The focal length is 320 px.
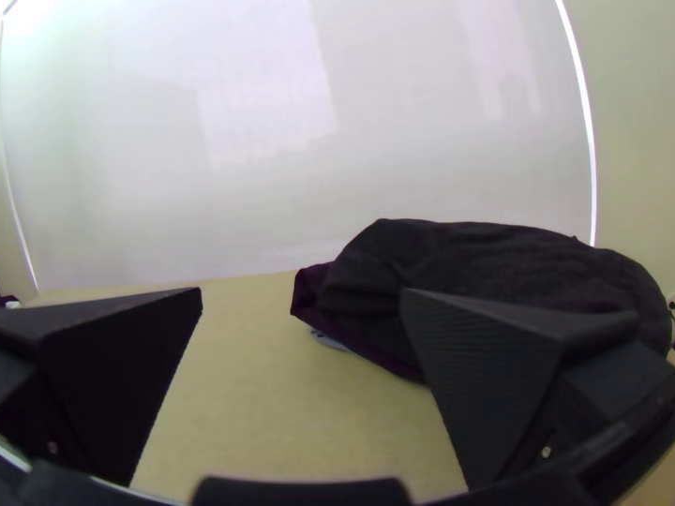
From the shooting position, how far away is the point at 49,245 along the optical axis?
784mm

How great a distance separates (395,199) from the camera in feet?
2.140

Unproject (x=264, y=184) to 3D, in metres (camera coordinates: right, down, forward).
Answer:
(-0.154, -0.146, 0.662)

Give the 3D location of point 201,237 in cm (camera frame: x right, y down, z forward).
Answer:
(-32.1, -3.2, 71.5)

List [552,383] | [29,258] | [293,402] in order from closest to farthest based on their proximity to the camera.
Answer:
[552,383] → [293,402] → [29,258]

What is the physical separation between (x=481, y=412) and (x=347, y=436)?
0.192 metres

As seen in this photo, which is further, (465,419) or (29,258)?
(29,258)

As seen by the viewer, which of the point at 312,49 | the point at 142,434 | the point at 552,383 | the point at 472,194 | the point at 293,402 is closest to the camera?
the point at 552,383

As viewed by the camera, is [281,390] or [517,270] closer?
[517,270]

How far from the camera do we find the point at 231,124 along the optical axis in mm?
624

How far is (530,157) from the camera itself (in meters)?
0.598

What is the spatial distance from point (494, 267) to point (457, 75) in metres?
0.507

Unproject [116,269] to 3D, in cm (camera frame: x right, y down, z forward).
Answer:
(-63.0, 6.5, 77.4)

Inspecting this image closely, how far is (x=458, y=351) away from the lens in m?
0.075

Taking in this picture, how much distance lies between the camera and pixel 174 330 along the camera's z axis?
8.5 centimetres

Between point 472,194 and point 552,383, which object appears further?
point 472,194

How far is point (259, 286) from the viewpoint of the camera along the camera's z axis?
21.13 inches

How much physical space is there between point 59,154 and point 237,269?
27.00 inches

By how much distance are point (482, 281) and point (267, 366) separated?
22.9cm

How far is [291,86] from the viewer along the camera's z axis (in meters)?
0.591

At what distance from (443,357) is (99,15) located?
1.067 meters

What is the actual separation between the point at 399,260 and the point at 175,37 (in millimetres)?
712

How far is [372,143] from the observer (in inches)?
24.39
